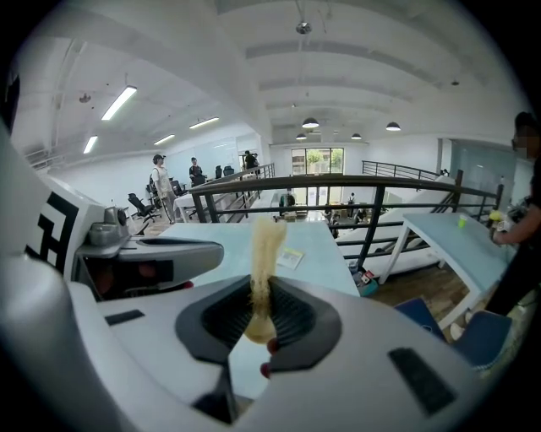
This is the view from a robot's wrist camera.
Input: Would you say the point at column 203, row 186 lies more than 60 centimetres from where the camera is?
Output: Yes
Input: Tell me: the point at column 268, row 251 or the point at column 204, row 159, which is nearer the camera?
Output: The point at column 268, row 251
Input: depth check: the sponge at column 263, row 249 vs the point at column 215, row 233, which is farther
Output: The point at column 215, row 233
Input: Is the point at column 168, row 134 more remote from the camera than the point at column 215, row 109?
Output: Yes
Input: What's the camera depth reading for the point at column 201, row 215?
Output: 112.7 centimetres
Input: Tell me how far it is between the point at column 204, row 159 and the point at column 201, row 215.
Output: 473.5 centimetres
